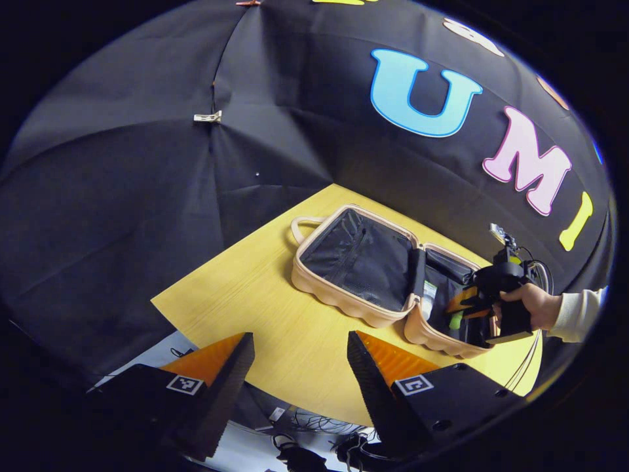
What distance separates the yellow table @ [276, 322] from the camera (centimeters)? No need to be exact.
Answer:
I'd estimate 32 cm.
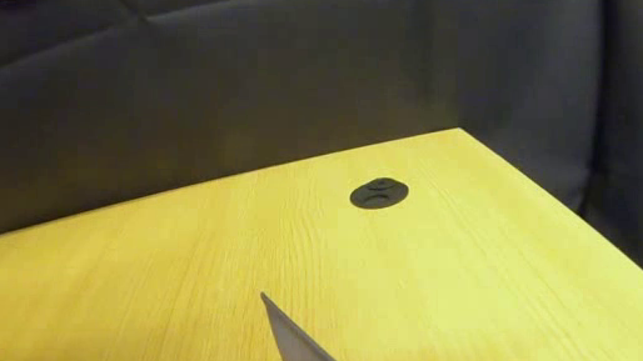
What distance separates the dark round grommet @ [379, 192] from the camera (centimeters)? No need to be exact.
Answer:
I'd estimate 38 cm.
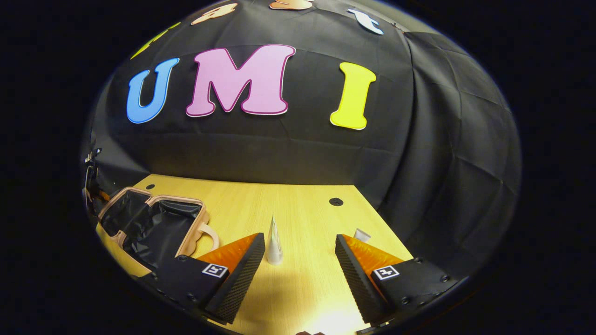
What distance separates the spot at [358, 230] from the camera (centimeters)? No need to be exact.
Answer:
I'd estimate 27 cm.
